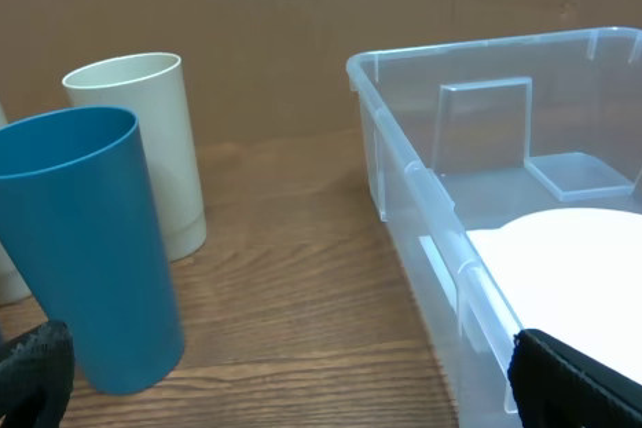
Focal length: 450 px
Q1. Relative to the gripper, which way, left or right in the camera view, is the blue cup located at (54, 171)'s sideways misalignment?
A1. left

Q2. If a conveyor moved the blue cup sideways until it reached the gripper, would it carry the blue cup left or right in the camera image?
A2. right

